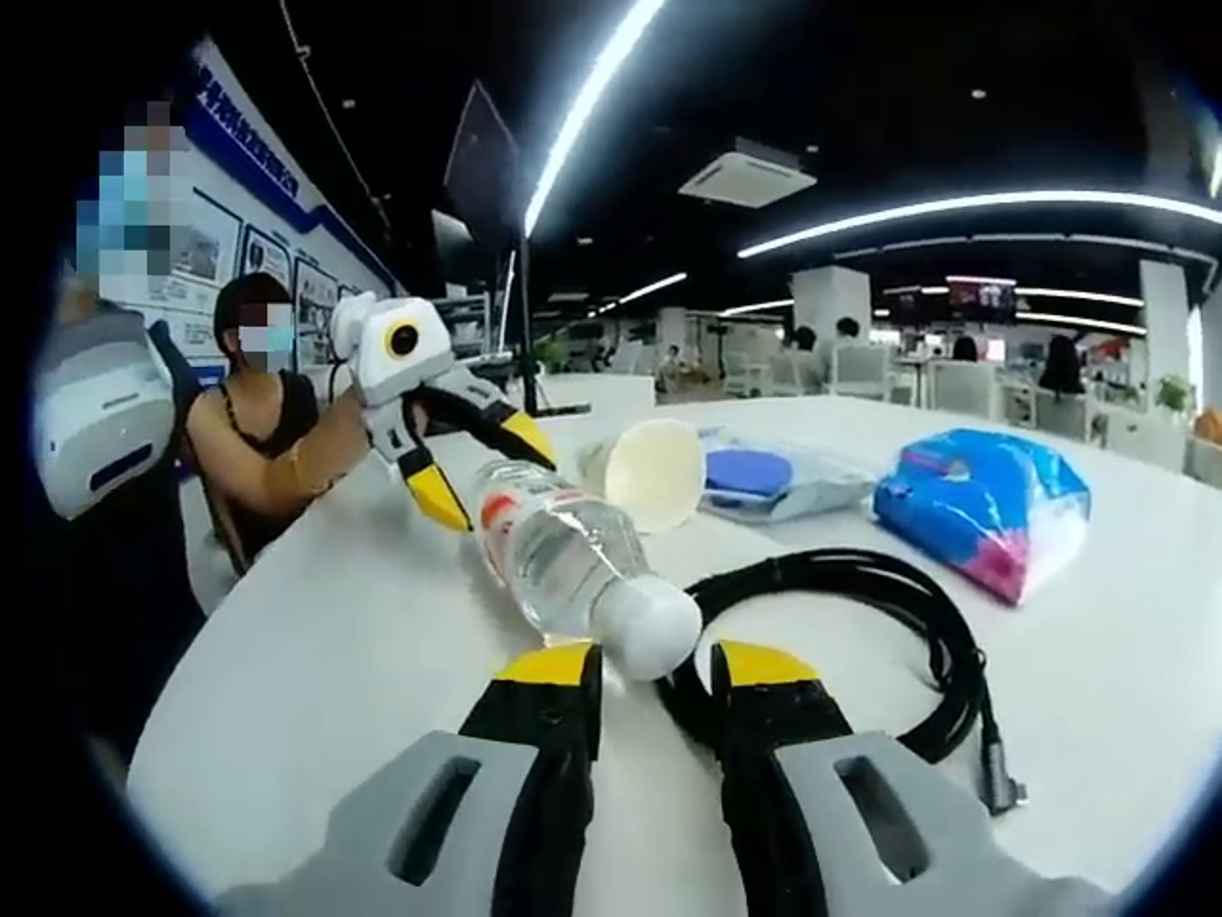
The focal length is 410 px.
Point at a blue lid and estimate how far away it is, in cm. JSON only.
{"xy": [732, 469], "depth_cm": 33.1}
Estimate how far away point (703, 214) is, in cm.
393.0
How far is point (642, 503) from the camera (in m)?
0.25
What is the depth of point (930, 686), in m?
0.11
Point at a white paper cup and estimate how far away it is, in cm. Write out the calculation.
Location: (646, 469)
Edges: (630, 428), (663, 530)
Apparent span = √((663 - 630)² + (530 - 428)²) = 107 px
Real span ≈ 7.1 cm
Depth = focal length × real span / apparent span = 410 × 7.1 / 107 = 27.2 cm
